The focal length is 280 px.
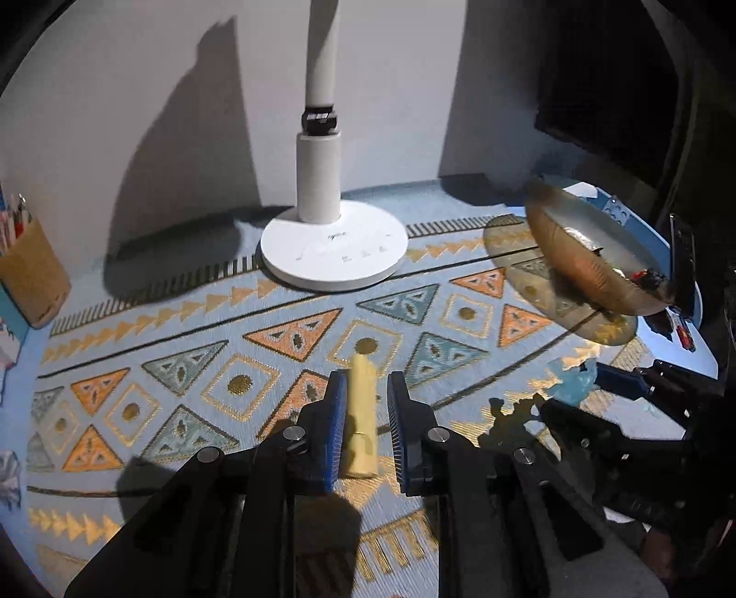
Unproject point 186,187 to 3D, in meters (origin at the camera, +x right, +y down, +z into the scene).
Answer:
(-0.218, -0.146, 0.273)

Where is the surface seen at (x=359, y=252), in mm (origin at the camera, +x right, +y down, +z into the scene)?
(-5, -52, 270)

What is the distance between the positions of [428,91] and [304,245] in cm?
27.6

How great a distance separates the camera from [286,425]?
0.547 ft

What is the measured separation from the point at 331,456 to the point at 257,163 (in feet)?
1.094

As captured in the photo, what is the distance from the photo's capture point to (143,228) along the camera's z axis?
0.276 m

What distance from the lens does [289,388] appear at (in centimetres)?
18.7

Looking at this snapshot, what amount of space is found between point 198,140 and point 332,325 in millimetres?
264

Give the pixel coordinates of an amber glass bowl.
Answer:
(585, 256)

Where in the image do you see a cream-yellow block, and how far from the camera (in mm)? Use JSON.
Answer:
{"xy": [360, 414], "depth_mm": 156}

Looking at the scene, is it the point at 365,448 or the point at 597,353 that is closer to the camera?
the point at 365,448

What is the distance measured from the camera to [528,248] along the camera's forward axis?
0.341 meters

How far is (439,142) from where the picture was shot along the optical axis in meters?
0.362

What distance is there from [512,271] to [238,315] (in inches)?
11.63

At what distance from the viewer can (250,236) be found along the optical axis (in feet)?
1.020

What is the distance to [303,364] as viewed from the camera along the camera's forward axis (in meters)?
0.201

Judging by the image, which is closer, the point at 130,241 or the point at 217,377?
the point at 217,377

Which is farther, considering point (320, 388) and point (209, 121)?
point (209, 121)

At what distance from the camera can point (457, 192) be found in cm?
42.0

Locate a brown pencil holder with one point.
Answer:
[31, 280]
